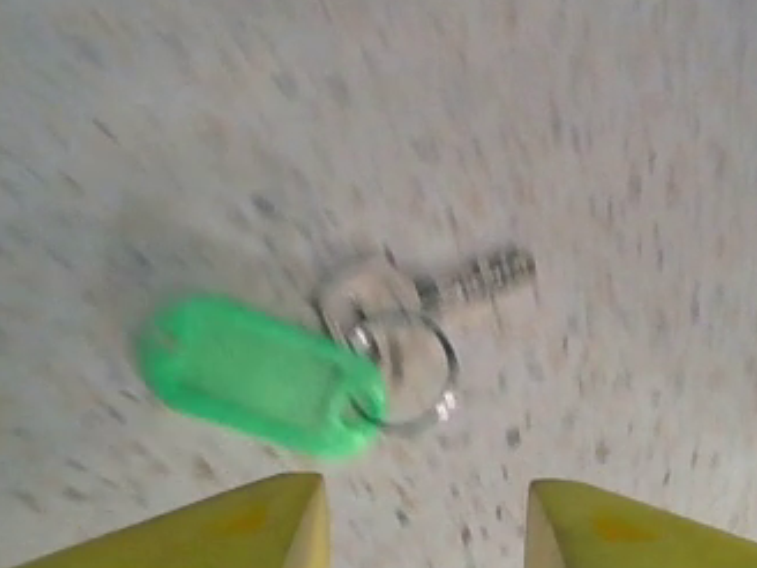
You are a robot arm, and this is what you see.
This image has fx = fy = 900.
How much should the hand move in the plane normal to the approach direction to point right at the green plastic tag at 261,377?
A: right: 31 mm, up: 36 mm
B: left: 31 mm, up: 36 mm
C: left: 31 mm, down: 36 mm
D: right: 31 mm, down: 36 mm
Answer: C
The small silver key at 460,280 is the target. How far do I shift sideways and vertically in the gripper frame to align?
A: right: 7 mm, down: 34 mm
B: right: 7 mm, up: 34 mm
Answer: A
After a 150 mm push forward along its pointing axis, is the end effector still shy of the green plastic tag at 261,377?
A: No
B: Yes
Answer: A
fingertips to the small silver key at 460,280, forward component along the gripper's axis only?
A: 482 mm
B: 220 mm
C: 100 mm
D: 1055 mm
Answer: C
